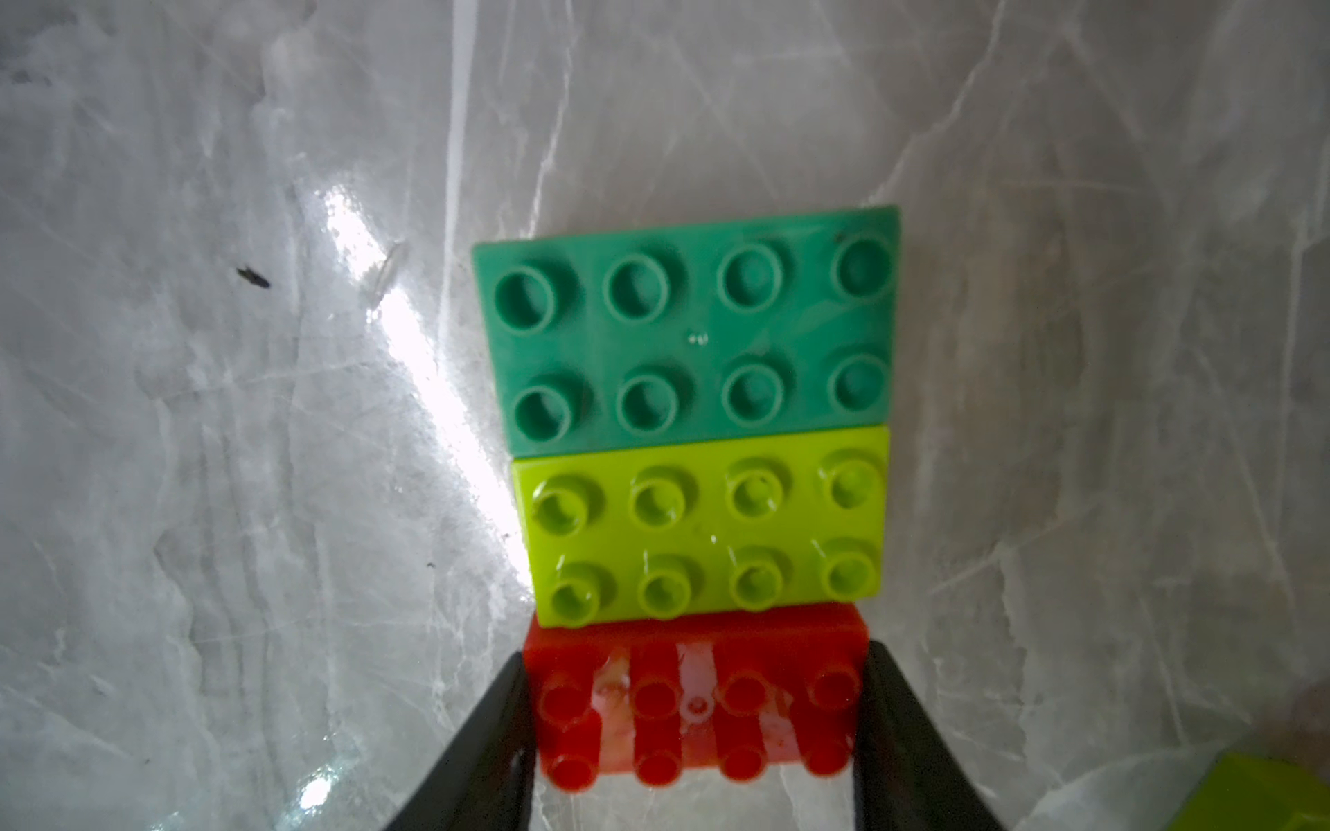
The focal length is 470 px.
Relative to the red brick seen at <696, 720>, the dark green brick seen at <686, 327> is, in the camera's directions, 0.3 centimeters left, 6.4 centimeters up and 1.7 centimeters back.
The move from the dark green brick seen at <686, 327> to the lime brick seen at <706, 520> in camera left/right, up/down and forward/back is 0.4 centimeters right, 2.8 centimeters down and 0.9 centimeters forward.
